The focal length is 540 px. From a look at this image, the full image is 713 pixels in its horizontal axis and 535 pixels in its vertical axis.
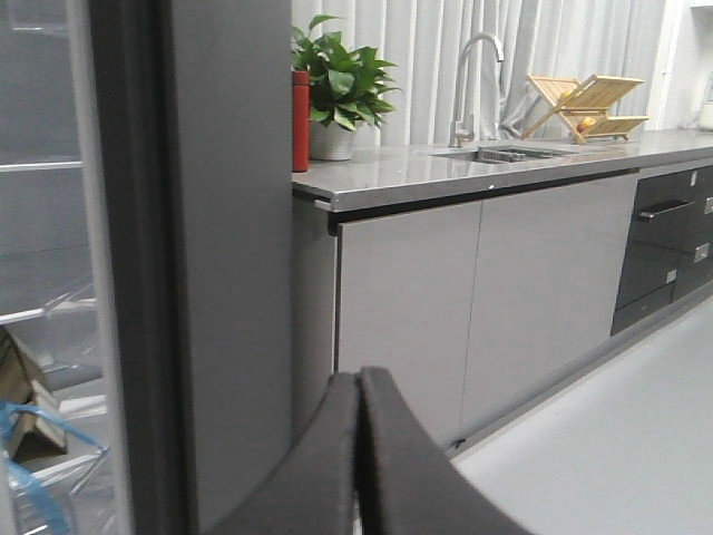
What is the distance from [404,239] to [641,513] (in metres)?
0.994

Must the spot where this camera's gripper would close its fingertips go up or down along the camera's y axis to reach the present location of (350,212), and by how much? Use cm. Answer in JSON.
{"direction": "up", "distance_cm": 12.4}

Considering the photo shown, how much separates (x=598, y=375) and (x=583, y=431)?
1.324 feet

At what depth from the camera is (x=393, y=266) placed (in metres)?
1.286

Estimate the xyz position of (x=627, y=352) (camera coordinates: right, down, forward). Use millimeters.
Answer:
(1128, 409, 2325)

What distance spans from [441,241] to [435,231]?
4.2 centimetres

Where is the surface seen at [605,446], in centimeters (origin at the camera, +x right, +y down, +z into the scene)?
(77.7, 60.5, 174.9)

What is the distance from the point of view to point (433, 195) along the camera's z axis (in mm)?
1223

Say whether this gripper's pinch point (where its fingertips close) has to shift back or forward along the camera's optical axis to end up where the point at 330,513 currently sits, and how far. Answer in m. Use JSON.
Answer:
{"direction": "back", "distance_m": 0.051}

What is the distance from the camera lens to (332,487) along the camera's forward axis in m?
0.072

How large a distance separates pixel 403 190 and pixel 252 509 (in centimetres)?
112.0

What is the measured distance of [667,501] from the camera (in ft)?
4.989

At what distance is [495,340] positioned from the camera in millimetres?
1660

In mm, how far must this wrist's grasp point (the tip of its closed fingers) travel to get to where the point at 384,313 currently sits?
1183

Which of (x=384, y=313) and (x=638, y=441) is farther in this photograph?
(x=638, y=441)

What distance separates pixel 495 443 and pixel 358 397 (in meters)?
1.775

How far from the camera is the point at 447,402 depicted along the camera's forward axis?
1.534 m

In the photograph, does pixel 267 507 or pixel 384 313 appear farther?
pixel 384 313

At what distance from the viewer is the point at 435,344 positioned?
4.751ft

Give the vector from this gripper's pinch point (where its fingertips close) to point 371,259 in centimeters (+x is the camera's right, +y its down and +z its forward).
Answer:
(2.3, -2.5, 111.5)

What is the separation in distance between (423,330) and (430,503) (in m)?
1.354

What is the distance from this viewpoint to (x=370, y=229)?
1.203 m

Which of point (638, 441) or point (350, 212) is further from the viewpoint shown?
point (638, 441)

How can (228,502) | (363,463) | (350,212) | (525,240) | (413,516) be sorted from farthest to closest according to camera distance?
(525,240)
(350,212)
(228,502)
(363,463)
(413,516)

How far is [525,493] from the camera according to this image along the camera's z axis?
1543mm

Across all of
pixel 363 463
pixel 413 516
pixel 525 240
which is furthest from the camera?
pixel 525 240

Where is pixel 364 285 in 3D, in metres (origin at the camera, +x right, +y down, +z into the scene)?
(0.009, 0.068, 1.237)
